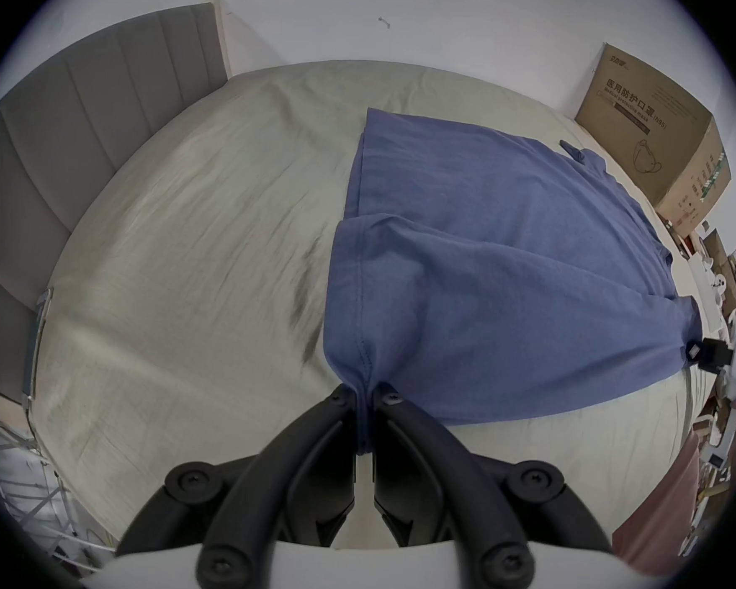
* **the point at (226,236) depth (from camera):** 171 millimetres
* **d_depth(the point at (378,158), the point at (212,391)):** 100 millimetres
* **the point at (220,100) observed depth:** 370 millimetres
* **distance from camera to the point at (465,473):** 49 millimetres
* **the point at (247,129) distance from viewpoint:** 262 millimetres
* **measured depth of the point at (358,225):** 171 millimetres
